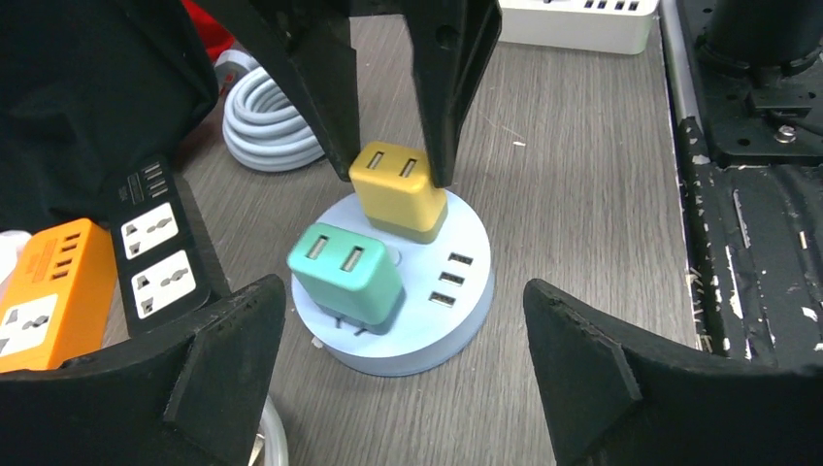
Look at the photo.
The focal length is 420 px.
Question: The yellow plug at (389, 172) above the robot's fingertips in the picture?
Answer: Yes.

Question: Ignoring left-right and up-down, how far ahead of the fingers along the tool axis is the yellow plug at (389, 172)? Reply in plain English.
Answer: 6.6 cm.

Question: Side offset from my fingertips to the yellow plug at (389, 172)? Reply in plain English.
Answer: For the yellow plug at (389, 172): 0.8 cm left.

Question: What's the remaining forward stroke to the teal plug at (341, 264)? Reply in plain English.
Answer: Around 1.9 cm to go.

